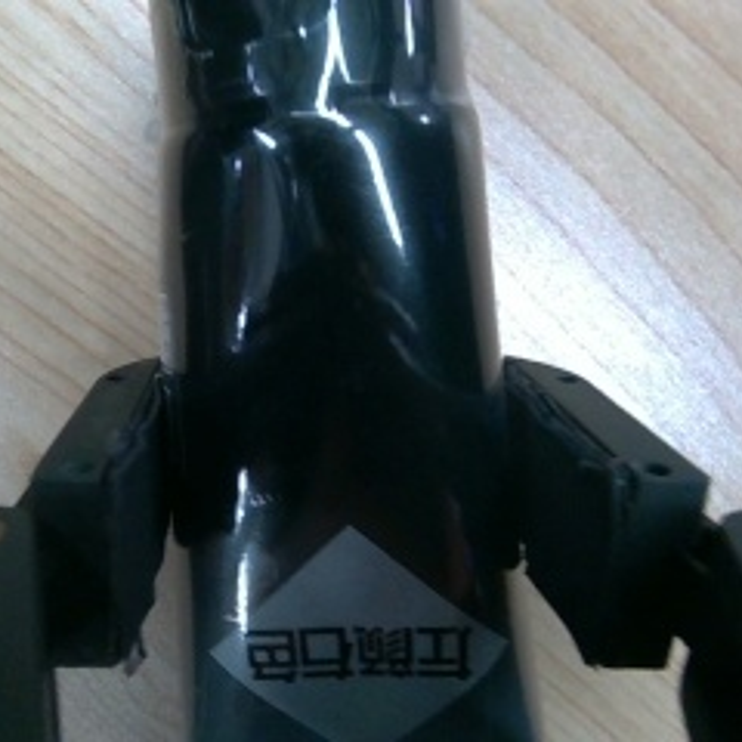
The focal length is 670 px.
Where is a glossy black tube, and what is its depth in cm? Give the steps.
Pixel: (329, 347)
Edge pixels: (173, 382), (497, 356)
Size in pixels = √((497 − 173)² + (382 − 356)²) = 325 px
Actual size ≈ 4.0 cm
Depth = focal length × actual size / size in pixels = 670 × 4.0 / 325 = 8.2 cm
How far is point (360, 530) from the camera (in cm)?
7.7
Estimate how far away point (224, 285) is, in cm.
7.9
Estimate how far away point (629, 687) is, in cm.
11.3
